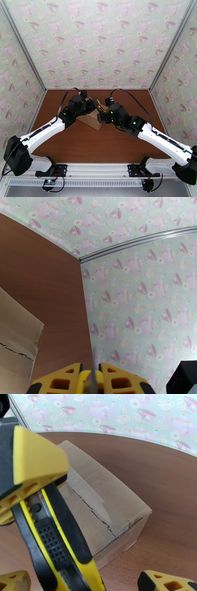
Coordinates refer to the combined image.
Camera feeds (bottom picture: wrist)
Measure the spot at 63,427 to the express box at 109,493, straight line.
56.0 cm
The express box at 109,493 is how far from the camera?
21.2 cm
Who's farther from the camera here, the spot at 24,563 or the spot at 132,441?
The spot at 132,441
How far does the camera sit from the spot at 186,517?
33.3 cm
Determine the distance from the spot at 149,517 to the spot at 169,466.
19.9 cm
